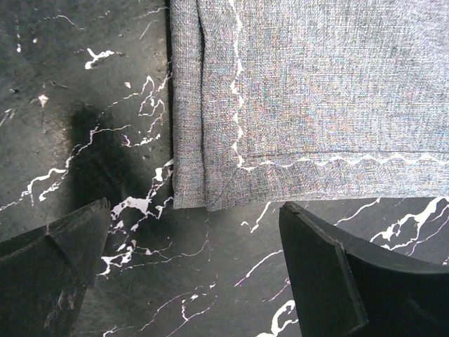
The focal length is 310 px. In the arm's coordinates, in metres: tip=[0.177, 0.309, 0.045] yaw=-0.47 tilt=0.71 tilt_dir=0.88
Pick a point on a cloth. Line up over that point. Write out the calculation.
Cloth: at (338, 104)
Where the gripper would land: (186, 196)
Error right in the picture ≈ 0.095 m
Error up in the picture ≈ 0.051 m
Picture right, in the arm's axes = (cos(yaw), sin(yaw)) = (cos(-0.47), sin(-0.47)) = (0.892, -0.453)
Picture up, in the arm's axes = (-sin(yaw), cos(yaw)) = (0.453, 0.892)
Move = error right * picture right + error up * picture up = 0.095 * (0.892, -0.453) + 0.051 * (0.453, 0.892) = (0.108, 0.002) m
Target = tip + move = (0.177, 0.309) + (0.108, 0.002) = (0.285, 0.311) m
Length of the move = sqrt(0.108^2 + 0.002^2) = 0.108 m
Lined up already (within 0.02 m)? 0.108 >= 0.02, so no
